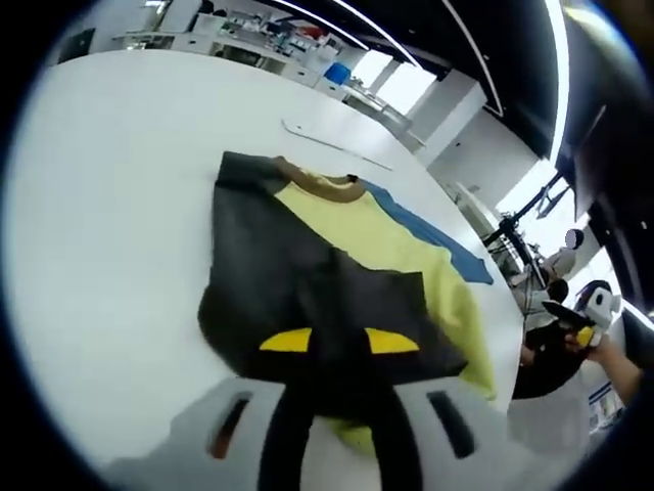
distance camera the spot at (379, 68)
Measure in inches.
191.1 inches
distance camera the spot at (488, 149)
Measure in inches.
147.9 inches
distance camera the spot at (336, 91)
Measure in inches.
79.5 inches
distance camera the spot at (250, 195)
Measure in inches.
6.9 inches
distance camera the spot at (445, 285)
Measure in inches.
7.5 inches
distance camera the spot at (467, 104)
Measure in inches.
124.8 inches
